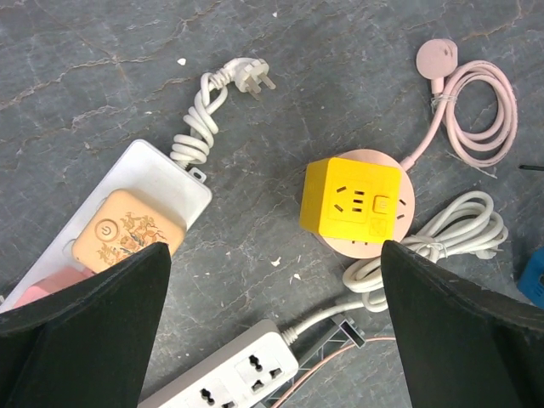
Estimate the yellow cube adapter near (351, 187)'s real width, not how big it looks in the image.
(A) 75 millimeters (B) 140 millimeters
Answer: A
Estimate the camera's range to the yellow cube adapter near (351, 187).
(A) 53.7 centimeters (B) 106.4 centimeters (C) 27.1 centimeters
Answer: C
